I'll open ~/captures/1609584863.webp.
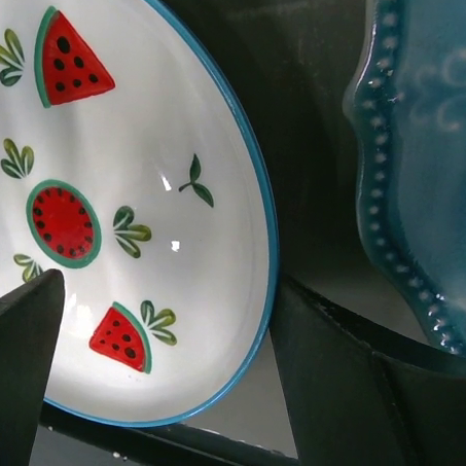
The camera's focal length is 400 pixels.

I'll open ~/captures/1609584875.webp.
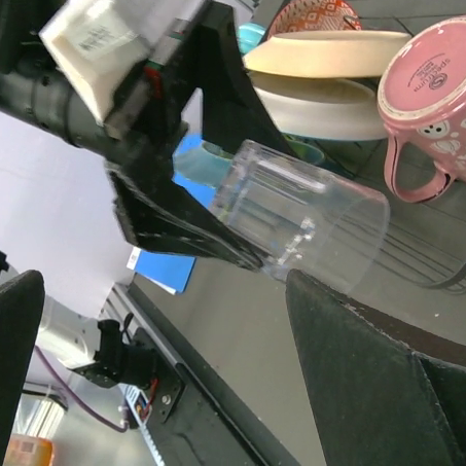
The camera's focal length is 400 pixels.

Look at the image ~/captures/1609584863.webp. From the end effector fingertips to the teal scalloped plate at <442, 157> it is 9.3 cm.
